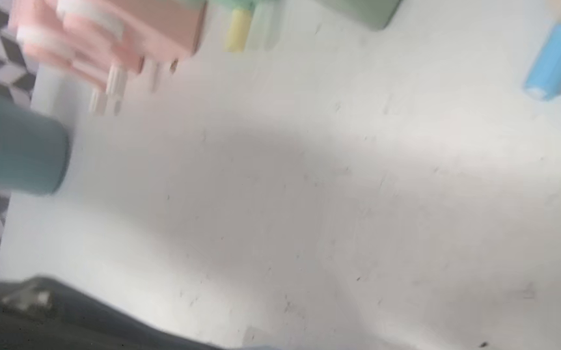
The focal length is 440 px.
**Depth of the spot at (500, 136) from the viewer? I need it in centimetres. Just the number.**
15.4

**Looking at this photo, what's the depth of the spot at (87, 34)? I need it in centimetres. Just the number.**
31.4

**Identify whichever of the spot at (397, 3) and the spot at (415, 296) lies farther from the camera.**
spot at (397, 3)

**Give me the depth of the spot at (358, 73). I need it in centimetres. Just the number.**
20.7

